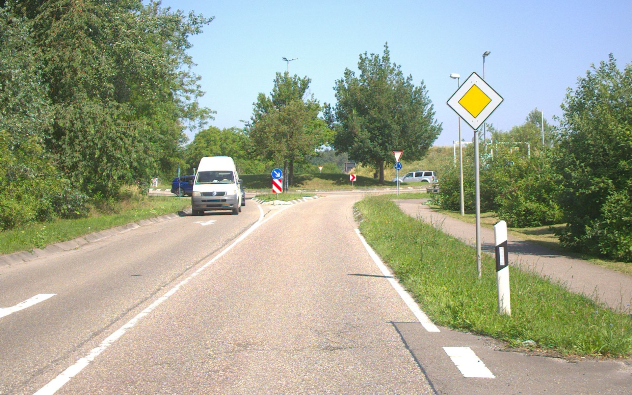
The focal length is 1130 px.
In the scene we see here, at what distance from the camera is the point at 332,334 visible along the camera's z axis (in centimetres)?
1071

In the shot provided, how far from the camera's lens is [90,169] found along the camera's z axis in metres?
38.6

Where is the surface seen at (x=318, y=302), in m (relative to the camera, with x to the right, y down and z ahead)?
(0.05, 1.27, 13.27)

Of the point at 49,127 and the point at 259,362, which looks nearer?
the point at 259,362

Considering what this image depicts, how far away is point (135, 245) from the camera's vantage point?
79.1 ft

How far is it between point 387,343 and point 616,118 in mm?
14401

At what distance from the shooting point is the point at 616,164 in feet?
76.0

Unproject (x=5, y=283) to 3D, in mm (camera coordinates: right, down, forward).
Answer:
(-4316, 1253, 15802)

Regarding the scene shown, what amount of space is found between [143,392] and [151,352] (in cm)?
175

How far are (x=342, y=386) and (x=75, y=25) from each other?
3175cm

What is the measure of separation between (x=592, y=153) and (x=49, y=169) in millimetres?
17819

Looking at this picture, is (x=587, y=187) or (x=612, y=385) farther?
(x=587, y=187)

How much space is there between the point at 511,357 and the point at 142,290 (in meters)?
6.49

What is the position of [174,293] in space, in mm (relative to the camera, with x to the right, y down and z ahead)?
(-1759, 1257, 14245)

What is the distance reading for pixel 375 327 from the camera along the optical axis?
1124 centimetres

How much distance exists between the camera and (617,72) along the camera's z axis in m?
23.8

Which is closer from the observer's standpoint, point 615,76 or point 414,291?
point 414,291

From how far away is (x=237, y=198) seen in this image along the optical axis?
45786 mm

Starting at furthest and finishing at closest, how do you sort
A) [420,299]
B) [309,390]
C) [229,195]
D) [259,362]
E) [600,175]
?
[229,195] → [600,175] → [420,299] → [259,362] → [309,390]

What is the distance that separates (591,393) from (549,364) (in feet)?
4.16

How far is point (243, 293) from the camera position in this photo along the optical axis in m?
14.3

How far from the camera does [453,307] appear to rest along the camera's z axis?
11829 millimetres

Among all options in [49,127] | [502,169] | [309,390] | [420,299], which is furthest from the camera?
[502,169]
